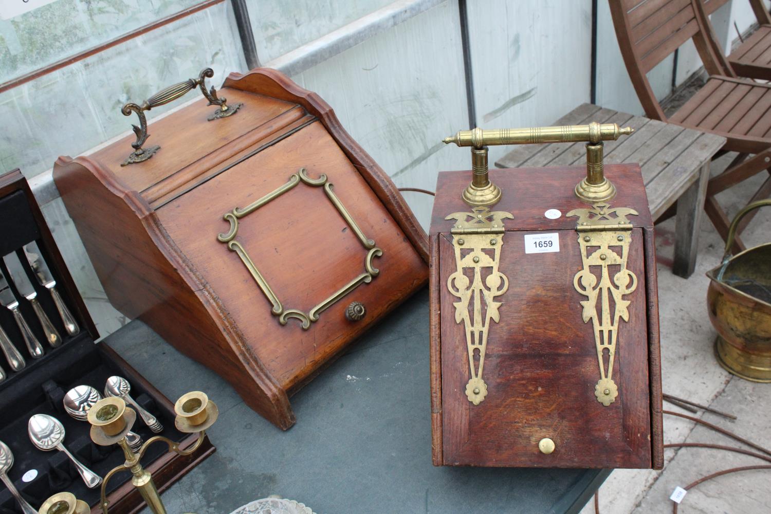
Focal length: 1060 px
**Is the breadth of the silver spoon seen at (86, 403) smaller than 0.059 m? (Y/N)**
Y

**0.038 m of clearance, enough for the silver knife seen at (49, 285)? (Y/N)**
Y

